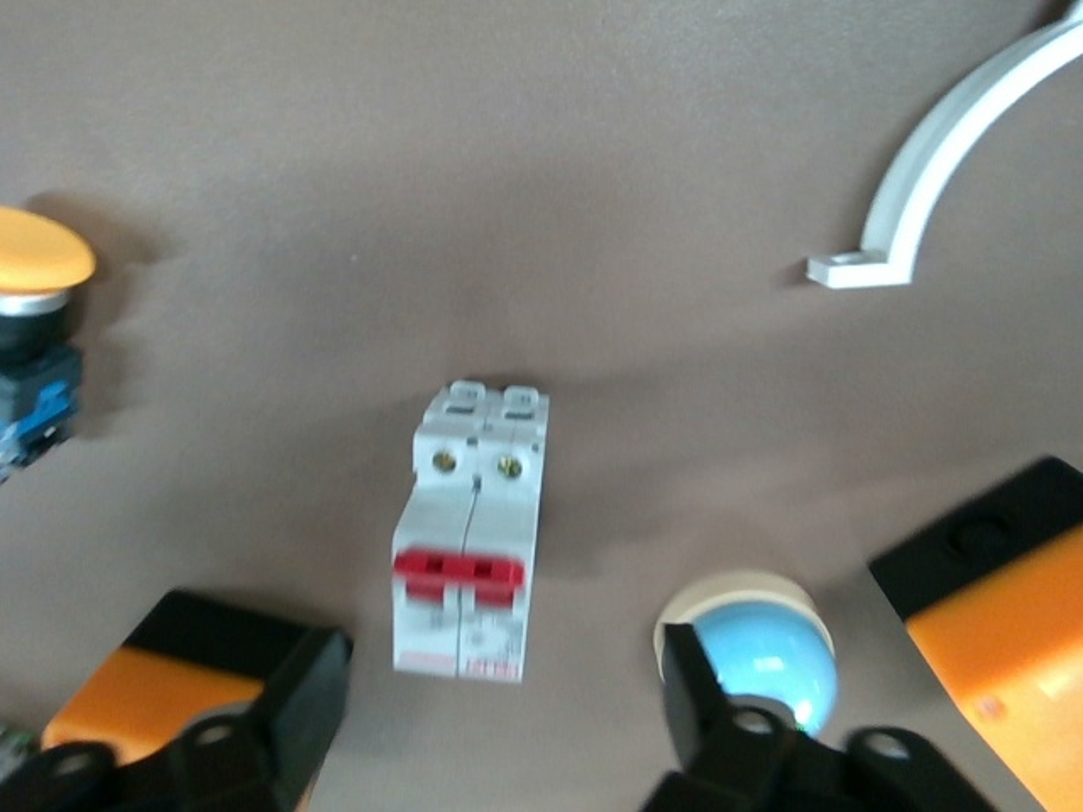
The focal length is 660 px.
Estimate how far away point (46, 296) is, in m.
0.19
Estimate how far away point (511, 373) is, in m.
0.21
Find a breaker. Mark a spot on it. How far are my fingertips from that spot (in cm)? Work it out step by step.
Where the fingertips would meet: pixel (502, 646), depth ≈ 16.4 cm
Breaker: pixel (464, 542), depth ≈ 16.3 cm
Ahead = object depth − fingertip depth = 16.3 − 16.4 = -0.1 cm
Right of the fingertips ≈ -0.9 cm
Down from the fingertips ≈ -2.7 cm
Distance = √(ahead² + right² + down²) = √((-0.1)² + (-0.9)² + (-2.7)²) = 2.8 cm
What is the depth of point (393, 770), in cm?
29.3
